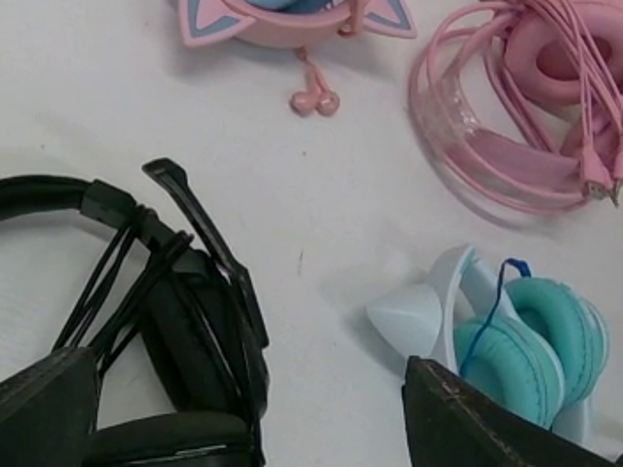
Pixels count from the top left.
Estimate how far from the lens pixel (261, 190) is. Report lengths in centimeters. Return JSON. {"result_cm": 45}
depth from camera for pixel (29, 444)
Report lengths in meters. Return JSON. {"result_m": 0.11}
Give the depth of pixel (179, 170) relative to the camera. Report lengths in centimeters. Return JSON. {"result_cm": 33}
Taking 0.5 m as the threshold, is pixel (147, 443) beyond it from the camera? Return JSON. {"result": false}
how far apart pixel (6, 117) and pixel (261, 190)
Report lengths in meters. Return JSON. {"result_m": 0.16}
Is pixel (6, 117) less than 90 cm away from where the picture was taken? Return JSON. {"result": true}
